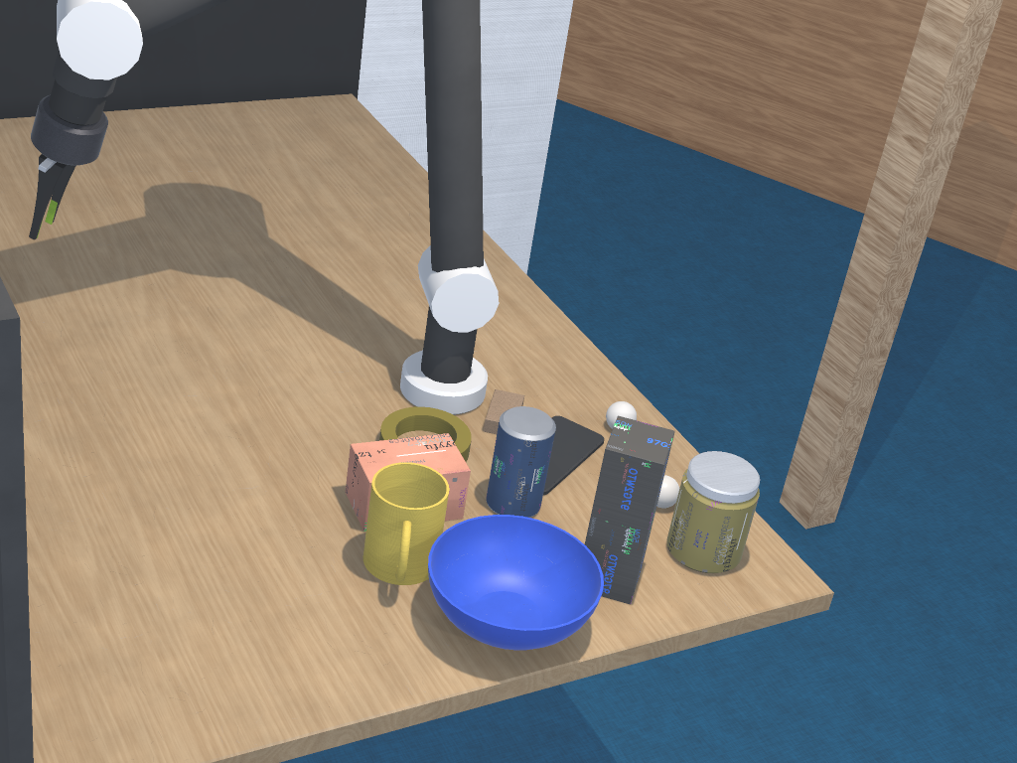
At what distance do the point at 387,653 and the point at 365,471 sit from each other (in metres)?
0.230

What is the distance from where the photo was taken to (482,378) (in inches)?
80.03

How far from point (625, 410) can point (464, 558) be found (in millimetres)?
377

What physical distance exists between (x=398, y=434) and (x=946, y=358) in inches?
94.30

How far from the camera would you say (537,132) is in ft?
11.313

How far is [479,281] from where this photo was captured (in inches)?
75.51

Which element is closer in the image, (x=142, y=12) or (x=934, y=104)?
(x=142, y=12)

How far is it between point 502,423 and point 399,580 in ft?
0.754

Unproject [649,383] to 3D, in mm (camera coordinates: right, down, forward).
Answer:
(329, 6, 3690)

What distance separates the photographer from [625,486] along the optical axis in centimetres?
167.3

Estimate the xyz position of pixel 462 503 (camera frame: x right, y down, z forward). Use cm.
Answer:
(-5.4, 14.1, 182.3)

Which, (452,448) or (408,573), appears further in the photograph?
(452,448)

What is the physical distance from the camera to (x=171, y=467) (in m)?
1.841

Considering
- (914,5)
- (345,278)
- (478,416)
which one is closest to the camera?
(478,416)

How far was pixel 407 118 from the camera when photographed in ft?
10.722

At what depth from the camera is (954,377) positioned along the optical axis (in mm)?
3921

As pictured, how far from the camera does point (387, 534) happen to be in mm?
1691
